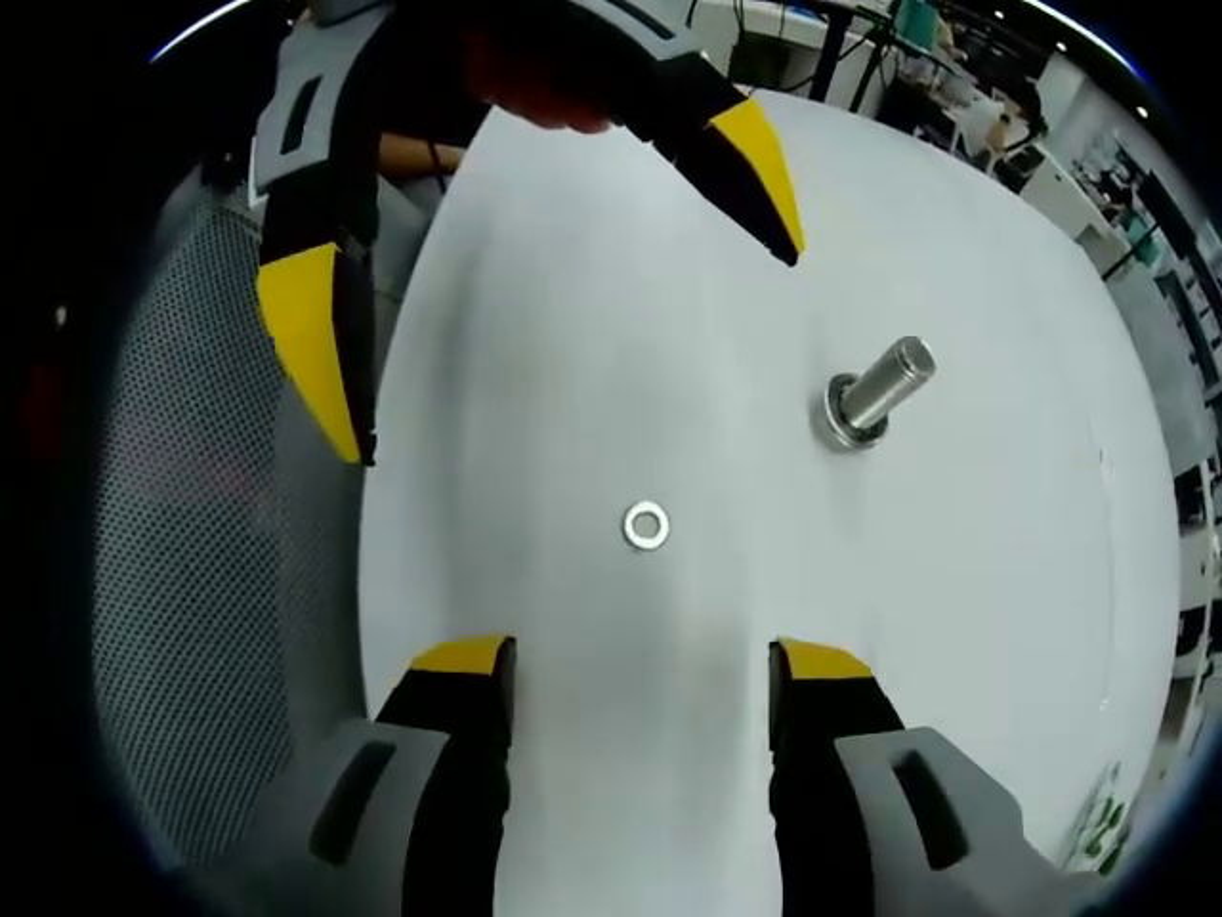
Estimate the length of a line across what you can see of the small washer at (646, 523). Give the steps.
Actual size ~ 2.0 cm
Endpoints: (646, 501), (646, 551)
Apparent size = 551 - 501 = 50 px
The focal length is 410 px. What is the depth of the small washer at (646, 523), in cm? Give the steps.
Distance from the camera = focal length * actual size / apparent size = 410 * 2.0 / 50 = 16.4 cm
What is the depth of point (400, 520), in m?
0.162
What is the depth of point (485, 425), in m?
0.175
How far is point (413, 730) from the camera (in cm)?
6.1
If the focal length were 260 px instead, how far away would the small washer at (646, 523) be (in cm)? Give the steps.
Distance from the camera = focal length * actual size / apparent size = 260 * 2.0 / 50 = 10.4 cm
